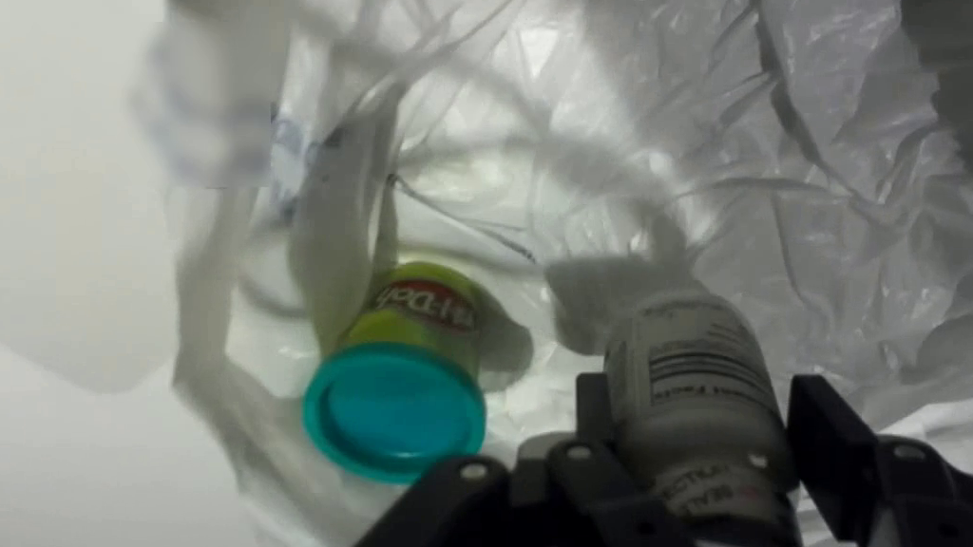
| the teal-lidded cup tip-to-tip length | 6.5 centimetres |
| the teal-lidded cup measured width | 4.5 centimetres |
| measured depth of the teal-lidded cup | 18.5 centimetres |
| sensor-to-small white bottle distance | 15.0 centimetres |
